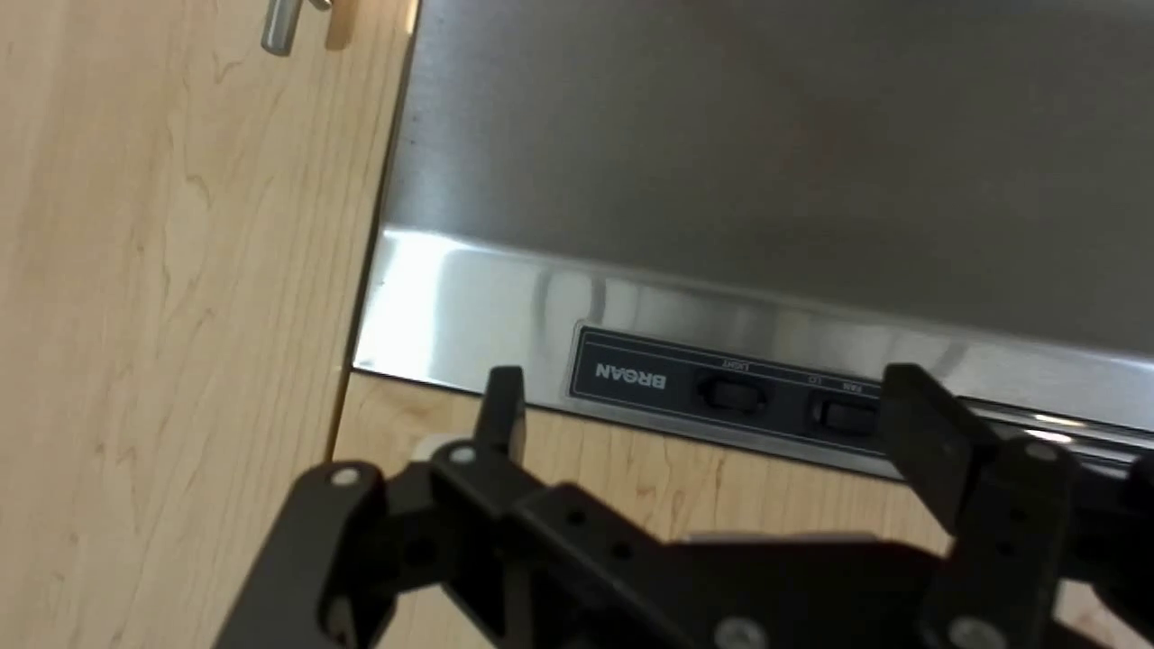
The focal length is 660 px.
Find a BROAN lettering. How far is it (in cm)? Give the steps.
Location: (610, 372)
Edges: (595, 369), (664, 383)
Size in pixels = √((664 − 595)² + (383 − 369)²) = 70 px
Actual size ≈ 2.9 cm
Distance = focal length × actual size / size in pixels = 660 × 2.9 / 70 = 27.3 cm
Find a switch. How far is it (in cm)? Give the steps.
Location: (727, 395)
Edges: (698, 389), (764, 401)
Size in pixels = √((764 − 698)² + (401 − 389)²) = 67 px
Actual size ≈ 2.7 cm
Distance = focal length × actual size / size in pixels = 660 × 2.7 / 67 = 26.6 cm
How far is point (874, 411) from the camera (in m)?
0.261
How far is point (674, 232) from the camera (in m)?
0.273
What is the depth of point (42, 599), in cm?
30.2
